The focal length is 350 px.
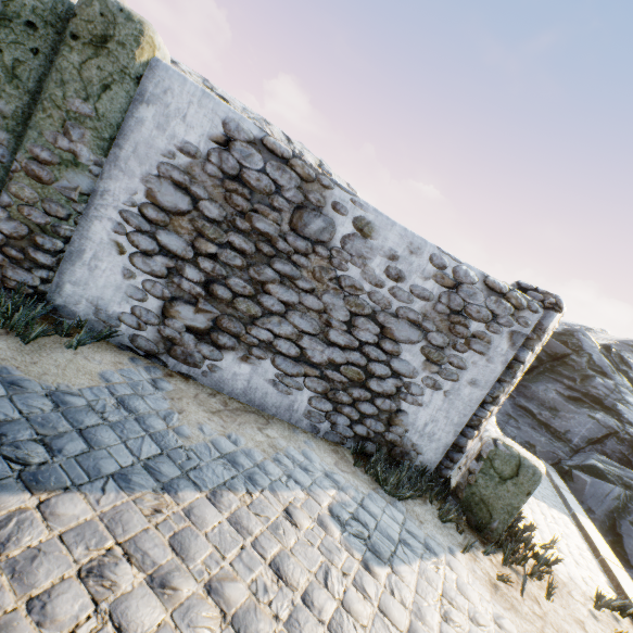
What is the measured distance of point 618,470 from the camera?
32.5ft

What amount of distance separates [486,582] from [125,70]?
6424mm

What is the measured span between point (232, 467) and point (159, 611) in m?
1.38

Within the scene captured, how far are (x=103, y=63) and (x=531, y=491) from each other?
6.76 metres

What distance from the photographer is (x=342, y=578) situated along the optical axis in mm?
2779

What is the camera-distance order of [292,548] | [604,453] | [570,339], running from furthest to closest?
[570,339]
[604,453]
[292,548]

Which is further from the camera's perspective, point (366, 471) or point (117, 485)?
point (366, 471)

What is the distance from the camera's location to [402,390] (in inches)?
187

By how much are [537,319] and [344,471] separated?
10.7 feet

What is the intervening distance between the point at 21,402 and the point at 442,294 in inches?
173

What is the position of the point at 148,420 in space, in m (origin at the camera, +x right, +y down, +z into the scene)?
(-1.57, 0.97, 3.22)

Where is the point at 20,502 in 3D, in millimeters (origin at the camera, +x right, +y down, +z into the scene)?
(-1732, 1083, 2014)

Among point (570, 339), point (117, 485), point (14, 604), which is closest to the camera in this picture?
point (14, 604)

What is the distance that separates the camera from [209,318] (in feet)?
13.7

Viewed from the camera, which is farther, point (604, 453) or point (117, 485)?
point (604, 453)

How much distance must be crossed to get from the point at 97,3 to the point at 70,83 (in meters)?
0.75

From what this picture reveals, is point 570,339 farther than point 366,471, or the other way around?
point 570,339

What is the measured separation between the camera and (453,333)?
4.62 meters

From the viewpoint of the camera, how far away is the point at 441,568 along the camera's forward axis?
356cm

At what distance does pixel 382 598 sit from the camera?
2.81 m

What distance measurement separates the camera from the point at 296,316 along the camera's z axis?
4298 millimetres

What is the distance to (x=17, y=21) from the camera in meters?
3.24

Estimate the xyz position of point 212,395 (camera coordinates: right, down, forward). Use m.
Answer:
(-1.27, 0.96, 4.22)
